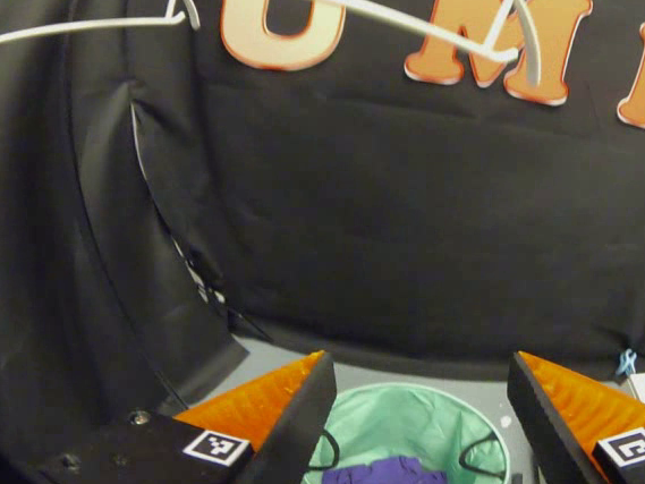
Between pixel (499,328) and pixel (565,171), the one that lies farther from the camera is pixel (499,328).
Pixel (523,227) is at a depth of 76.0 centimeters.
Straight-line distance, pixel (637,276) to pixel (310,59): 101.8 centimeters.
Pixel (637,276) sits 70.1 centimeters from the camera.
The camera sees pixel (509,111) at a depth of 60.4 centimeters.
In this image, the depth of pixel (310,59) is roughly 61.4 centimeters.
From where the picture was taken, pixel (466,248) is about 85.4 centimeters away.
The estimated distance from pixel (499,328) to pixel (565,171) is 62.4 centimeters.
